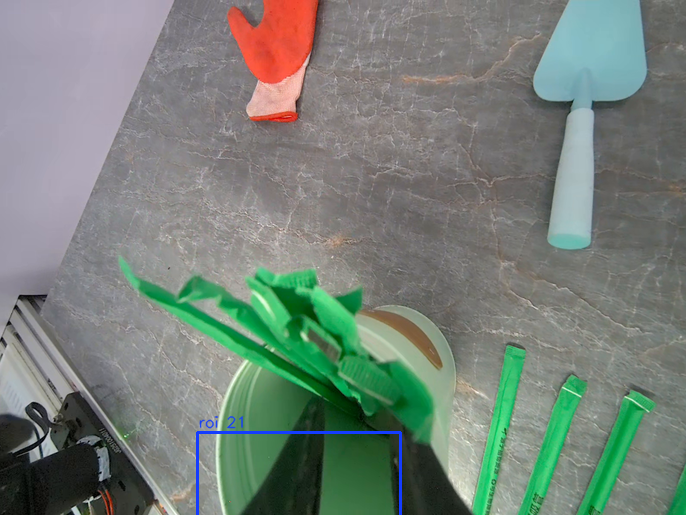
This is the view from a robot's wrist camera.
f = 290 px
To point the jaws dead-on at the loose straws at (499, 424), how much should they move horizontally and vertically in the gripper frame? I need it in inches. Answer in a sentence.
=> Pointing the fingers straight at the loose straws at (499, 424) calls for a shift of 4.5in to the right and 5.1in down.
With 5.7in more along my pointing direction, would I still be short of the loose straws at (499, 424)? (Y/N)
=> N
